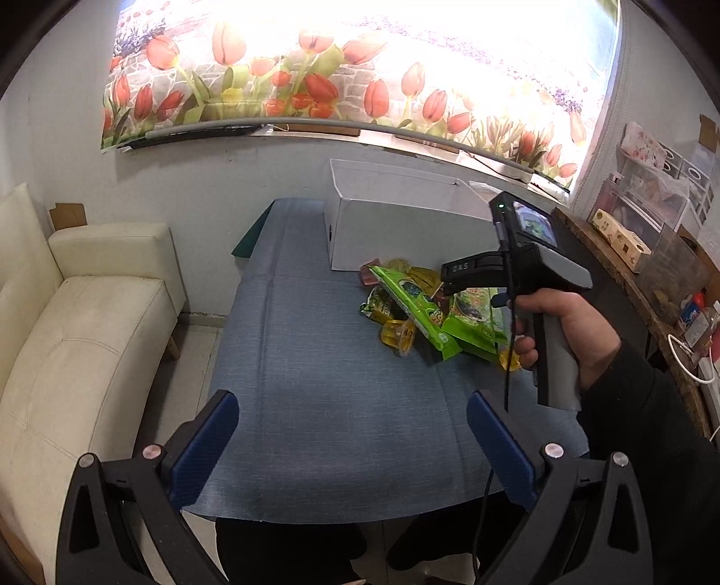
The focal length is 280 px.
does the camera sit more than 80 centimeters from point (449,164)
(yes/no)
No.
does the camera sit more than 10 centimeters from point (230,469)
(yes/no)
Yes.
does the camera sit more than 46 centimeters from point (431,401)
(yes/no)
No.
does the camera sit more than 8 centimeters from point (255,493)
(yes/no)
Yes.
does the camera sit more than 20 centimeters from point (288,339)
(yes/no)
Yes.
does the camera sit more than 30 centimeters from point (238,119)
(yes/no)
Yes.
